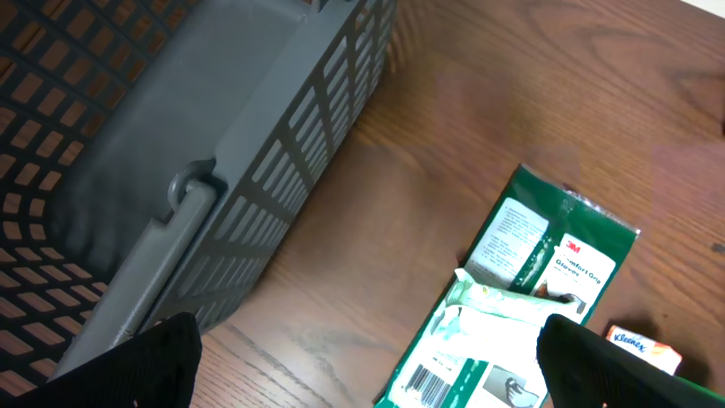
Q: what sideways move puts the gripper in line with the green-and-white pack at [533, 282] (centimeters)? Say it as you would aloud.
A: right: seventeen centimetres
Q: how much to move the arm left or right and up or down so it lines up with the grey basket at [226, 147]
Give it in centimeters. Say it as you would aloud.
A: left: five centimetres, up: three centimetres
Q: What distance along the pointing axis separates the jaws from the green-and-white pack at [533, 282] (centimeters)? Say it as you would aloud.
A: twenty-three centimetres
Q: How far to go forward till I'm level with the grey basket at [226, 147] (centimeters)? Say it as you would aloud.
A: six centimetres
